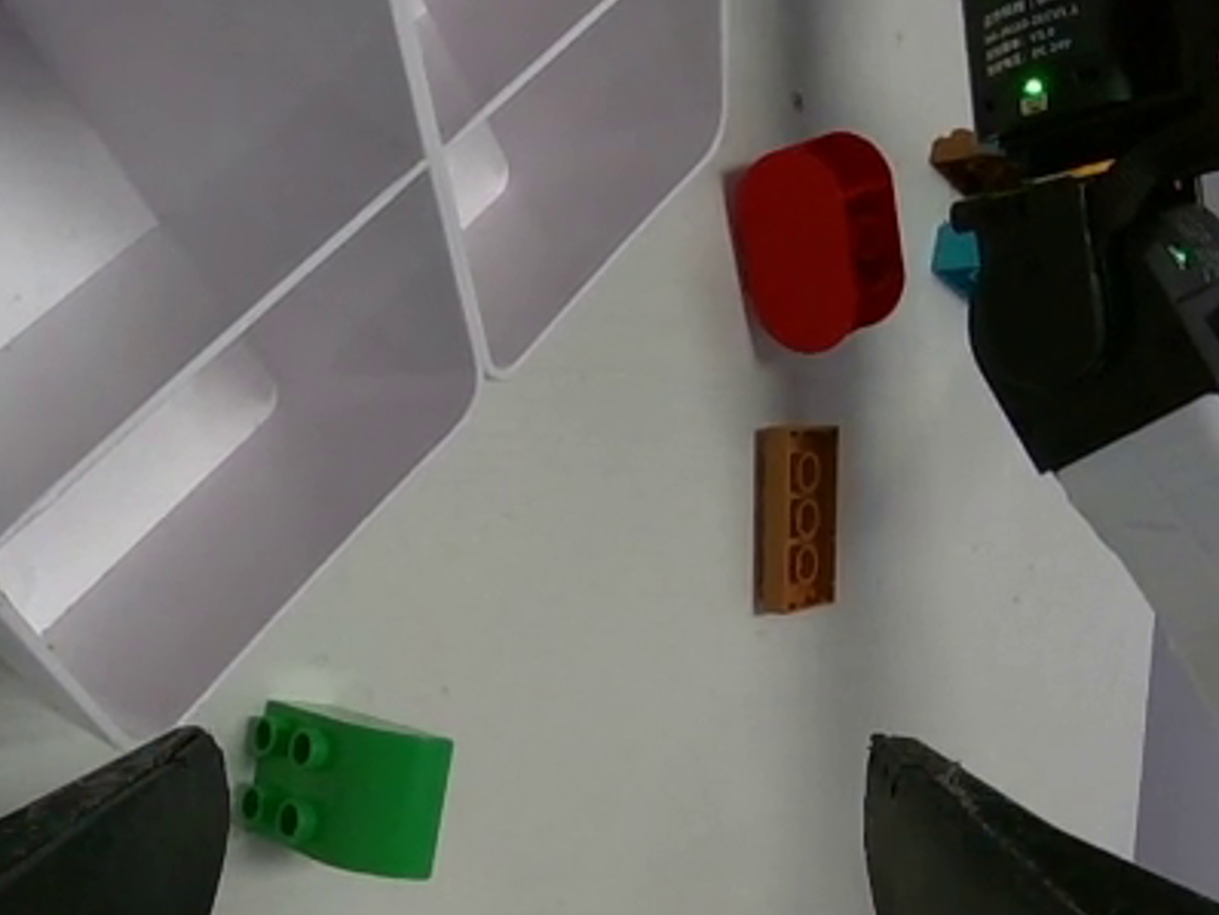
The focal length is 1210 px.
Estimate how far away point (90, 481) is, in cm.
24.5
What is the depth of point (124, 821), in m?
0.12
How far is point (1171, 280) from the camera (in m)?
0.32
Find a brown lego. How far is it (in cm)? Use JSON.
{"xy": [794, 454], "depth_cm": 41.2}
